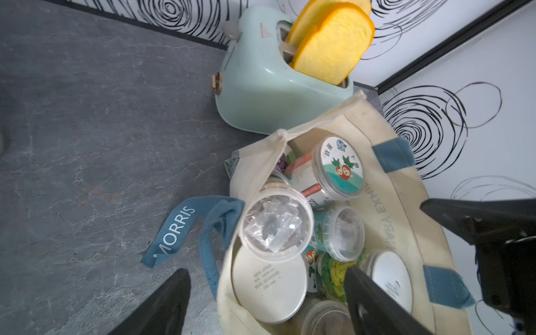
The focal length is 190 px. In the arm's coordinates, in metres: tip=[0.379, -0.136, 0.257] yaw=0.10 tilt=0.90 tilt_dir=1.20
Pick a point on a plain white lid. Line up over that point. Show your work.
Plain white lid: pixel (272, 305)
Going straight down, the gripper lands at: (225, 259)
Gap right in the picture ≈ 0.063 m
Gap up in the picture ≈ -0.047 m
Picture right, in the arm's axes = (cos(yaw), sin(yaw)) = (cos(0.10), sin(0.10)) = (0.995, 0.100)
Picture up, in the arm's axes = (-sin(yaw), cos(yaw)) = (-0.100, 0.995)
Move = gap right × picture right + gap up × picture up = 0.063 × (0.995, 0.100) + (-0.047) × (-0.100, 0.995) = (0.067, -0.040) m
Target = tip + move = (0.379, -0.136) + (0.067, -0.040) = (0.446, -0.176) m
Length of the move = √(0.067² + (-0.040)²) = 0.078 m
Already lined up (within 0.02 m)? 0.078 ≥ 0.02, so no
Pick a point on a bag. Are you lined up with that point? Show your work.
Bag: pixel (401, 229)
Going straight down, the gripper lands at: (225, 259)
Gap right in the picture ≈ 0.243 m
Gap up in the picture ≈ 0.021 m
Picture right, in the arm's axes = (cos(yaw), sin(yaw)) = (cos(0.10), sin(0.10)) = (0.995, 0.100)
Picture up, in the arm's axes = (-sin(yaw), cos(yaw)) = (-0.100, 0.995)
Move = gap right × picture right + gap up × picture up = 0.243 × (0.995, 0.100) + 0.021 × (-0.100, 0.995) = (0.240, 0.045) m
Target = tip + move = (0.379, -0.136) + (0.240, 0.045) = (0.619, -0.091) m
Length of the move = √(0.240² + 0.045²) = 0.244 m
Lined up (within 0.02 m)? 0.244 ≥ 0.02, so no
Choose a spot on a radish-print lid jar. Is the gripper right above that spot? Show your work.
Radish-print lid jar: pixel (324, 173)
Going straight down, the gripper lands at: (225, 259)
Gap right in the picture ≈ 0.117 m
Gap up in the picture ≈ 0.082 m
Picture right, in the arm's axes = (cos(yaw), sin(yaw)) = (cos(0.10), sin(0.10)) = (0.995, 0.100)
Picture up, in the arm's axes = (-sin(yaw), cos(yaw)) = (-0.100, 0.995)
Move = gap right × picture right + gap up × picture up = 0.117 × (0.995, 0.100) + 0.082 × (-0.100, 0.995) = (0.108, 0.093) m
Target = tip + move = (0.379, -0.136) + (0.108, 0.093) = (0.487, -0.043) m
Length of the move = √(0.108² + 0.093²) = 0.143 m
Lined up (within 0.02 m)? 0.143 ≥ 0.02, so no
